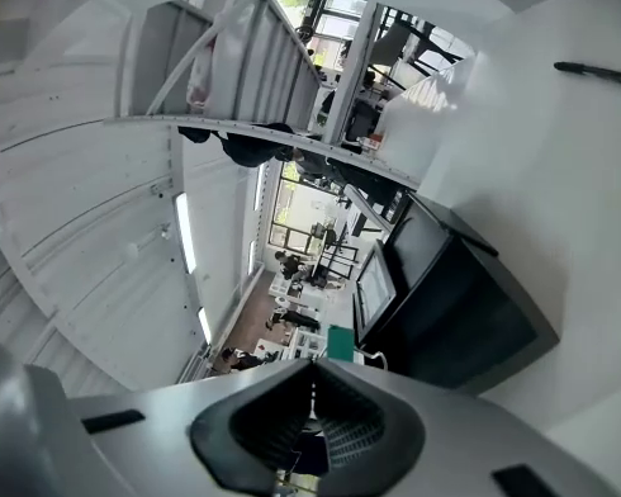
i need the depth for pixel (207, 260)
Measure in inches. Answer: 142.3 inches
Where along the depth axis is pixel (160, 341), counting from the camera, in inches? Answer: 98.9 inches
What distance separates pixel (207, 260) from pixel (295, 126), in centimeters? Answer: 312.5 centimeters
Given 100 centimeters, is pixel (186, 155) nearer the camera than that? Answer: no
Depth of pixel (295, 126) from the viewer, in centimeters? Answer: 157.8 centimeters
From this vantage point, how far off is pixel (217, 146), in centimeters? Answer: 281.4 centimeters
